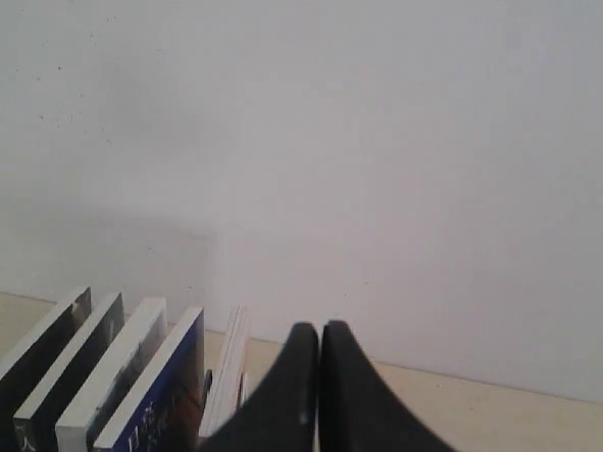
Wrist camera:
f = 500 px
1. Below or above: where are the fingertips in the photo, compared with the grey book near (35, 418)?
Above.
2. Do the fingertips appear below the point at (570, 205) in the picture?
Yes.
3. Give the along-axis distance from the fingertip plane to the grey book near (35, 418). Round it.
14 centimeters.
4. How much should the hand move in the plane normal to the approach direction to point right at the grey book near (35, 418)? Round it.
Left 17 centimeters, down 14 centimeters.
